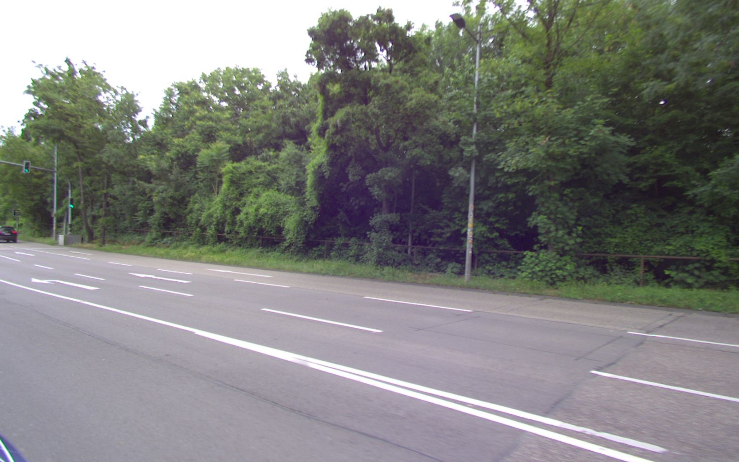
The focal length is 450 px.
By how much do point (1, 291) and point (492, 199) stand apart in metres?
13.3

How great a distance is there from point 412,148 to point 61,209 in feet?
129

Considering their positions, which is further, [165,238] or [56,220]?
[56,220]

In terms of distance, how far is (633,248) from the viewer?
12.4 metres

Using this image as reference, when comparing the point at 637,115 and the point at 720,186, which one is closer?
the point at 720,186

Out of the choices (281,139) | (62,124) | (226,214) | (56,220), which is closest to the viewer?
(226,214)

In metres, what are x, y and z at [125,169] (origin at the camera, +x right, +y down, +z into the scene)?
(-20.77, -5.12, 37.49)

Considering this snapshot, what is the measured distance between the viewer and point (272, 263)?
65.0 feet

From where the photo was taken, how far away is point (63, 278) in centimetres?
1379

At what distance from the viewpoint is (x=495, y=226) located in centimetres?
1490

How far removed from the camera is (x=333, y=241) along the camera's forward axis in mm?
20531

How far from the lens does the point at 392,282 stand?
14667 mm

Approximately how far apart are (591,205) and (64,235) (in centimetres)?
4349

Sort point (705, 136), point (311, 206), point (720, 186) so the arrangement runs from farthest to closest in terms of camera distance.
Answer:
point (311, 206) > point (705, 136) > point (720, 186)

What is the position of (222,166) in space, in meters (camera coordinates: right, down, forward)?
(-8.20, -3.47, 24.68)

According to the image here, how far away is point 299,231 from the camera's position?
809 inches

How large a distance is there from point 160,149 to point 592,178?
3011 cm

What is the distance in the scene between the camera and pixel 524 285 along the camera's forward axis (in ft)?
40.5

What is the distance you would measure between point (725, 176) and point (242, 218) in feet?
67.6

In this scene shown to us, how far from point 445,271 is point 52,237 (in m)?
45.0

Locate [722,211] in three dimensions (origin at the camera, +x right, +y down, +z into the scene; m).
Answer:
(9.11, -0.50, 11.77)

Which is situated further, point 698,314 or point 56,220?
point 56,220

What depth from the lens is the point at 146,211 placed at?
110 feet
